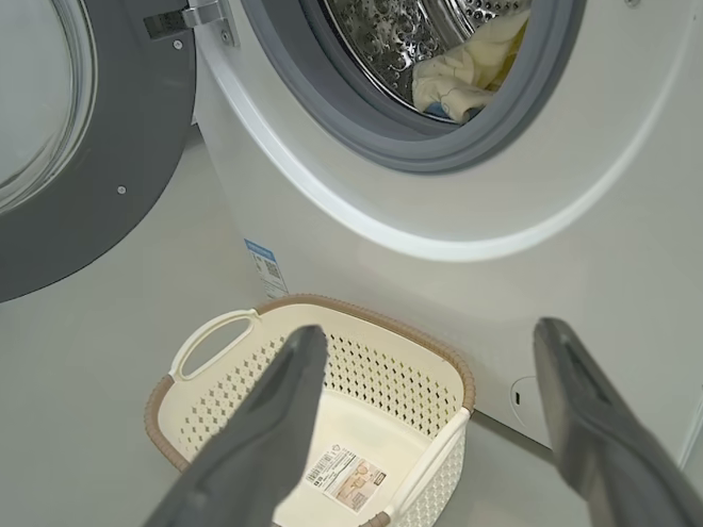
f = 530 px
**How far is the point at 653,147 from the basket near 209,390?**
Around 476 millimetres.

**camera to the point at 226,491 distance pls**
It's roughly 71 millimetres from the lens.

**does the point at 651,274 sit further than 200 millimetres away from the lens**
yes

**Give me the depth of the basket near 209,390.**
The depth is 574 millimetres.

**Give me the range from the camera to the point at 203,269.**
It's about 960 millimetres away.

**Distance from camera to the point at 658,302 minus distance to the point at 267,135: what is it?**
Just about -242 millimetres.

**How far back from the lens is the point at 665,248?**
301 millimetres, roughly.

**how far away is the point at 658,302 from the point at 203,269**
It comes to 780 millimetres.

